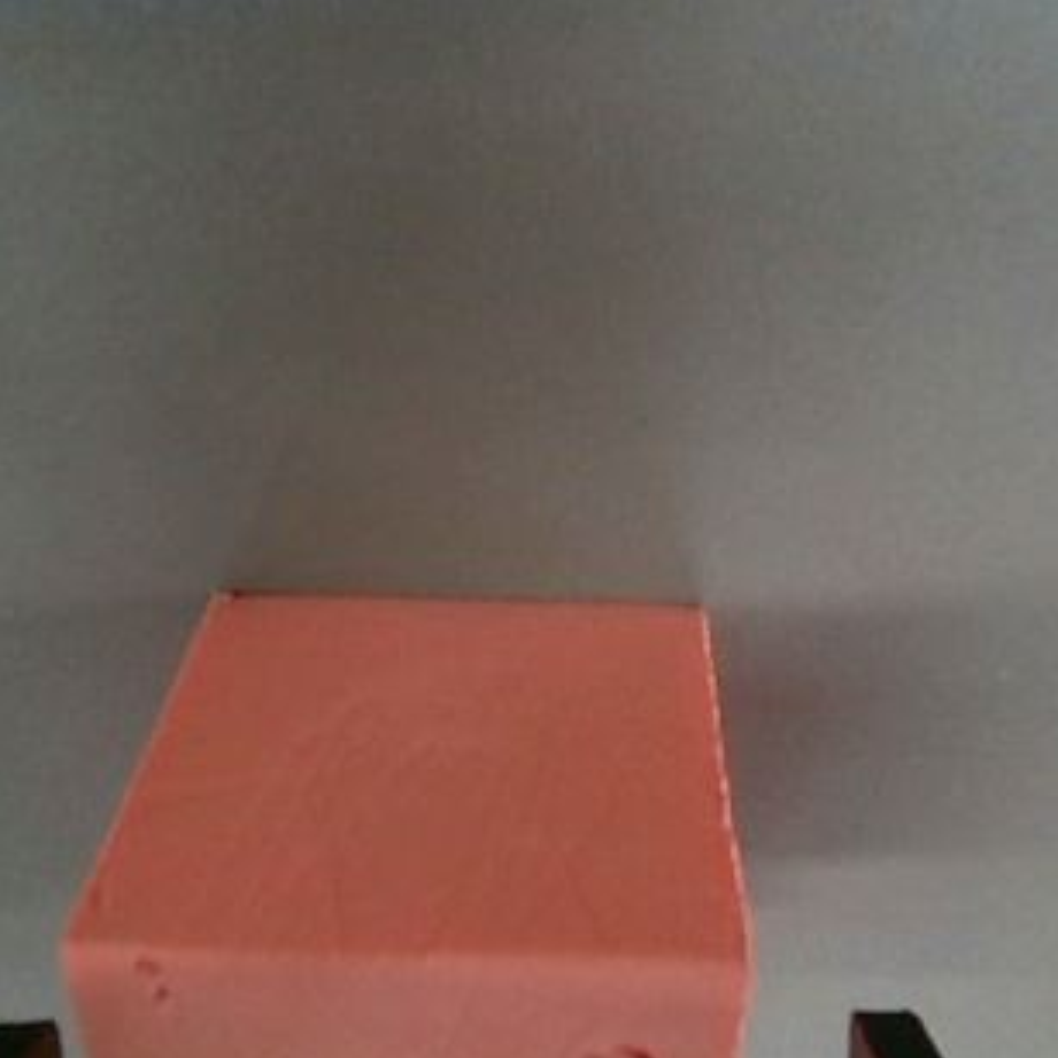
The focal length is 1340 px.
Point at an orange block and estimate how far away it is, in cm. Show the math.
Position in the image: (411, 963)
Edges: (66, 967), (745, 976)
Span in pixels = √((745 - 66)² + (976 - 967)²) = 679 px
True span ≈ 6.2 cm
Distance = focal length × true span / span in pixels = 1340 × 6.2 / 679 = 12.2 cm
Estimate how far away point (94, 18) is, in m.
0.141
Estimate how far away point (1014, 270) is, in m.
0.153
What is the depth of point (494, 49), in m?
0.142
